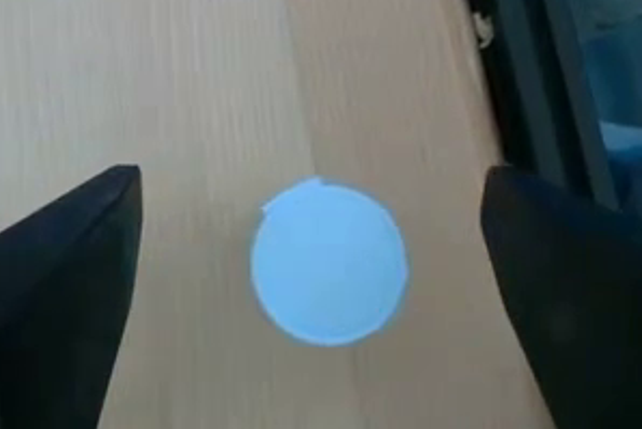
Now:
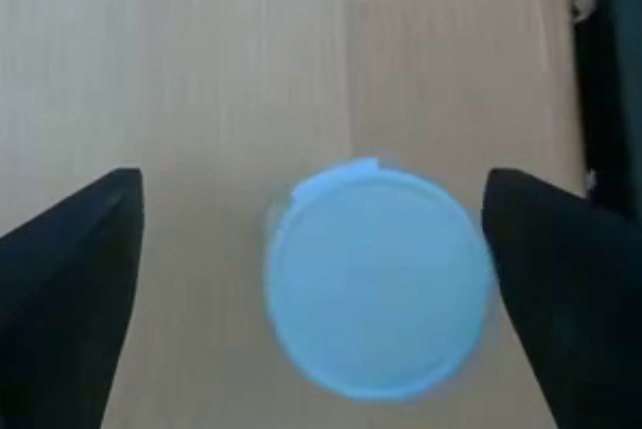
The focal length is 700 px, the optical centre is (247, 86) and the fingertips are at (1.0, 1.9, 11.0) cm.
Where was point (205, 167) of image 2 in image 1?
[197, 197]
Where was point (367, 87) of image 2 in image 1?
[320, 122]
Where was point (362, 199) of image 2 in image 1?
[311, 209]
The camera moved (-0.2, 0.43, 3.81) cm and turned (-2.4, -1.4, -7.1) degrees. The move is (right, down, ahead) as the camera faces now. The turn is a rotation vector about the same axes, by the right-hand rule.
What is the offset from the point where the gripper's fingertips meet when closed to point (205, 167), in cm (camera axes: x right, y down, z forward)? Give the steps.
Match in image 1: (197, 197)
Lens distortion: small
Corrected for the turn = (197, 197) rotated by (2.4, 1.4, 7.1) degrees = (203, 161)
Disparity in y = 161 - 167 = -6 px, too small to triangulate
Depth by eye ≈ 14.2 cm
Right of the camera = (x - centre x) · depth / focal length = (205 - 247) · 14.2 / 700 = -0.9 cm
Down from the camera = (y - centre y) · depth / focal length = (167 - 86) · 14.2 / 700 = 1.6 cm
Offset = (right, down, depth) - fingertips = (-0.9, 1.6, 14.2) - (1.0, 1.9, 11.0) = (-1.9, -0.3, 3.2) cm
Between the fingers? no
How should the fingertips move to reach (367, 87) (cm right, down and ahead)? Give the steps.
Match in image 1: (320, 122)
Lens distortion: small
Corrected for the turn = (320, 122) rotated by (2.4, 1.4, 7.1) degrees = (334, 103)
Disparity in x = 334 - 367 = -33 px
Pixels from centre = 334 - 247 = 87 px
Depth = (focal length · move right - pixels from centre · move ahead) / disparity = (700 · (-0.2) - 87 · 3.81) / (-33) = (-140 - 331.47) / (-33) = -471.47 / (-33) = 14.3 cm
Right of the camera = (x - centre x) · depth / focal length = (367 - 247) · 14.3 / 700 = 2.5 cm
Down from the camera = (y - centre y) · depth / focal length = (87 - 86) · 14.3 / 700 = 0.0 cm
Offset = (right, down, depth) - fingertips = (2.5, 0.0, 14.3) - (1.0, 1.9, 11.0) = (1.5, -1.9, 3.3) cm
Between the fingers? no
